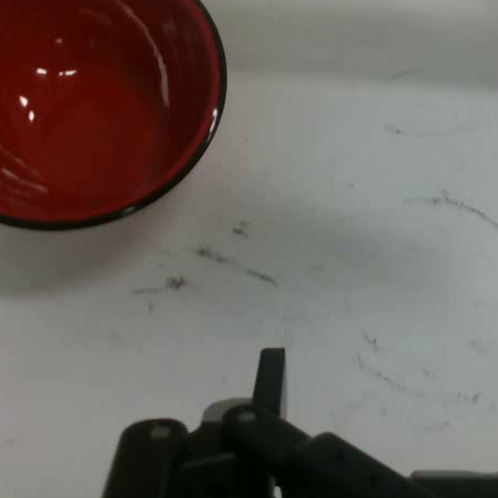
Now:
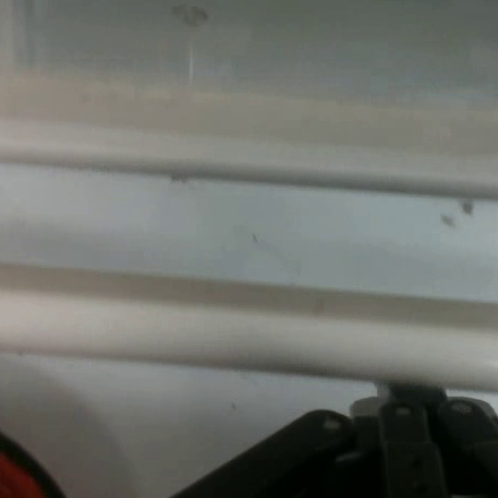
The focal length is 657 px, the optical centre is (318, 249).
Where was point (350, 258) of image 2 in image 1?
out of view
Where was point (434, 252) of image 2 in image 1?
out of view
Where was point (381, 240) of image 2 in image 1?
out of view
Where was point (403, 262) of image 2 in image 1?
out of view
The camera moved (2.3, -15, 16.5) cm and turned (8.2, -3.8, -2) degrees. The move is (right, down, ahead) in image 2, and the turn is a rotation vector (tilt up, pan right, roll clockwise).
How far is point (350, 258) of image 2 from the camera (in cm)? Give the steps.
In image 1: out of view, so can't triangulate
Depth ≈ 27.8 cm
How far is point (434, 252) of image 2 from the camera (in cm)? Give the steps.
In image 1: out of view, so can't triangulate
Depth ≈ 27.8 cm
